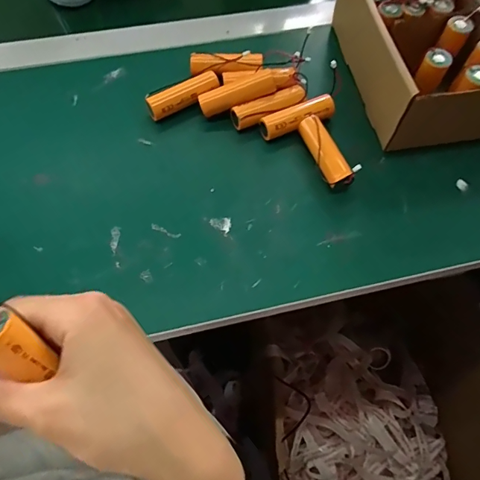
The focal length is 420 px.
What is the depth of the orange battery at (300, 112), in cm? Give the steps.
Opposite edges: (261, 130), (334, 103)
Actual size ≈ 7.4 cm
Size in the image = √((334 - 261)² + (130 - 103)²) = 78 px
Distance = focal length × actual size / size in the image = 420 × 7.4 / 78 = 39.8 cm
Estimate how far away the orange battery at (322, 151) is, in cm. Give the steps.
Opposite edges: (306, 117), (345, 183)
Actual size ≈ 7.0 cm
Size in the image = √((345 - 306)² + (183 - 117)²) = 77 px
Distance = focal length × actual size / size in the image = 420 × 7.0 / 77 = 38.2 cm
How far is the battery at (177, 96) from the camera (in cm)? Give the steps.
Opposite edges: (149, 110), (218, 78)
Actual size ≈ 7.3 cm
Size in the image = √((218 - 149)² + (110 - 78)²) = 76 px
Distance = focal length × actual size / size in the image = 420 × 7.3 / 76 = 40.3 cm
